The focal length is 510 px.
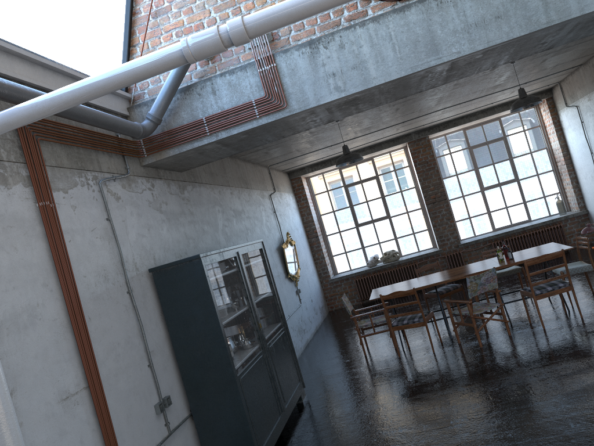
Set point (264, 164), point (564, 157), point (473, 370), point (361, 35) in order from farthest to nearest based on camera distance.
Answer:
point (564, 157), point (264, 164), point (473, 370), point (361, 35)

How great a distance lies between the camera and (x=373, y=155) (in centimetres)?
1392

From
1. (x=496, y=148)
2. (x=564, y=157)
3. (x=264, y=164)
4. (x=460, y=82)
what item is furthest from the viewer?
(x=496, y=148)

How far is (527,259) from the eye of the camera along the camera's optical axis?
769 cm

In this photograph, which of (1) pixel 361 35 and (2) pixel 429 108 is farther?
(2) pixel 429 108

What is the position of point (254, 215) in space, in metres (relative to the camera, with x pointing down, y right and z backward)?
(-0.13, -0.79, -9.51)

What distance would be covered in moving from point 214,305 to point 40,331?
1759mm

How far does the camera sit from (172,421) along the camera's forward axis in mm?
4834

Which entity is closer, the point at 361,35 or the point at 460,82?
the point at 361,35

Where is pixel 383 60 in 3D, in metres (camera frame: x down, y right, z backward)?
(-1.63, 0.87, -5.15)

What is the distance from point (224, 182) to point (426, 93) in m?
3.75

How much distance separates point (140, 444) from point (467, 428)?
297cm

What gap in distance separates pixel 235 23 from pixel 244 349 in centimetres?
407

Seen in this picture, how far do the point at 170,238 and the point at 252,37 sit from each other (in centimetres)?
406

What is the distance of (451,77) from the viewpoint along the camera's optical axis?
5812mm

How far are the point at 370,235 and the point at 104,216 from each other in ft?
33.8

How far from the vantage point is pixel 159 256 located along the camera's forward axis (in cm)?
552

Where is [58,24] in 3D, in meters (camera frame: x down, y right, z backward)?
(-1.79, -2.16, -4.66)

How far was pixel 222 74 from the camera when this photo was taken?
18.0 feet

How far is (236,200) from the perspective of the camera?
28.6ft

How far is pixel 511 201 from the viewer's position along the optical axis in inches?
533

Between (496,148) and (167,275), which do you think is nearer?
(167,275)

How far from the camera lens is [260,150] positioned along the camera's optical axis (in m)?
9.47
